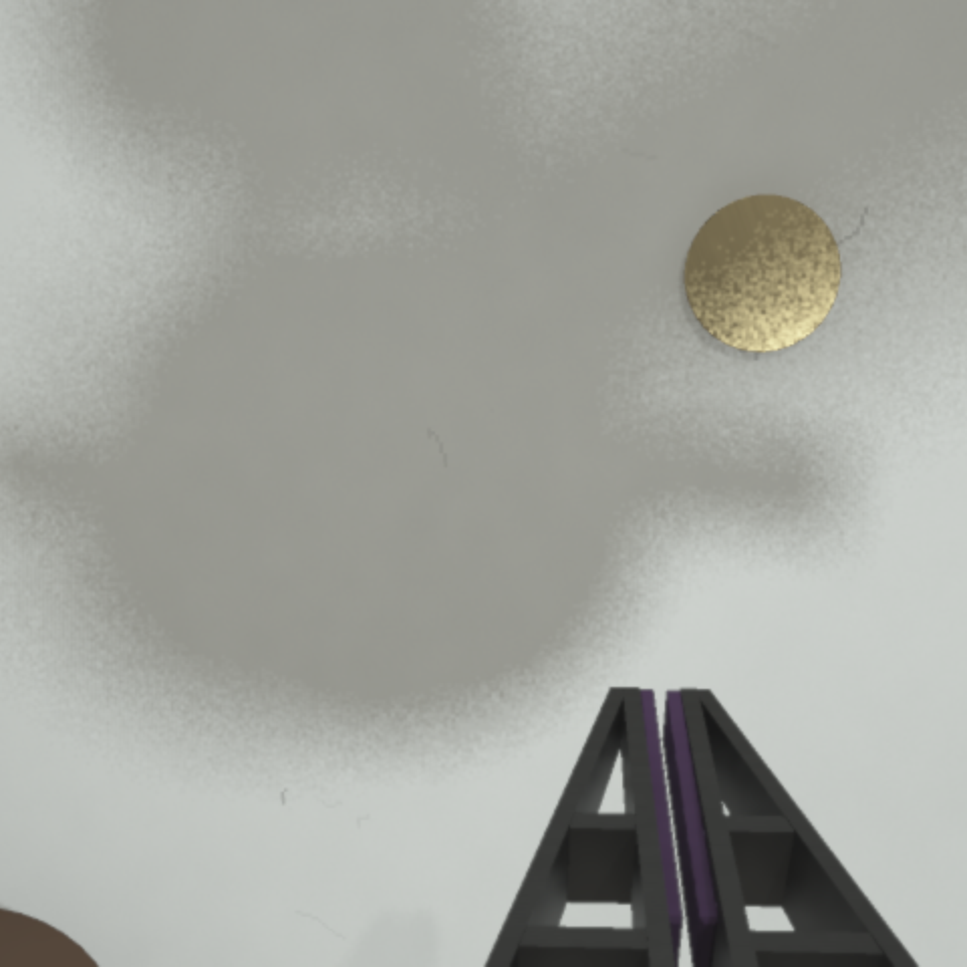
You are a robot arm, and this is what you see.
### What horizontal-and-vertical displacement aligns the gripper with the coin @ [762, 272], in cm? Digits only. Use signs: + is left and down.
[-2.3, -2.0]

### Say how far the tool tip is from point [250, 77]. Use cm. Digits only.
12.5

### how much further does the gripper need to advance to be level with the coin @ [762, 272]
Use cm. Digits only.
8.6

